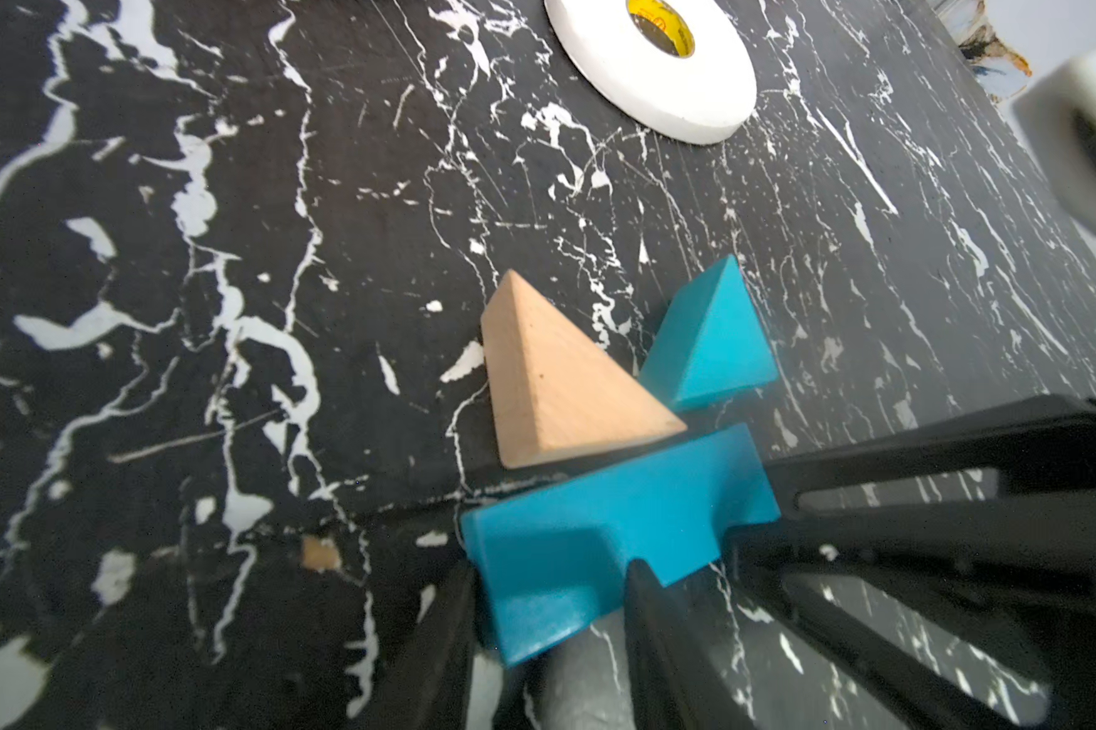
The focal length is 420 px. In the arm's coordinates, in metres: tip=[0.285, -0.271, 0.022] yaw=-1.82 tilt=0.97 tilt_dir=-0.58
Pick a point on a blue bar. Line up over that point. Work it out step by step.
Blue bar: at (622, 512)
Spot straight below the gripper: (555, 582)
Gap right in the picture ≈ 0.011 m
Gap up in the picture ≈ 0.013 m
Picture right, in the arm's axes = (cos(yaw), sin(yaw)) = (cos(-1.82), sin(-1.82)) = (-0.247, -0.969)
Picture up, in the arm's axes = (-sin(yaw), cos(yaw)) = (0.969, -0.247)
Move = gap right * picture right + gap up * picture up = 0.011 * (-0.247, -0.969) + 0.013 * (0.969, -0.247) = (0.010, -0.014) m
New position = tip + move = (0.285, -0.271) + (0.010, -0.014) = (0.295, -0.285) m
Distance to move = sqrt(0.010^2 + (-0.014)^2) = 0.017 m
Already lined up (within 0.02 m)? 0.017 < 0.02, so yes
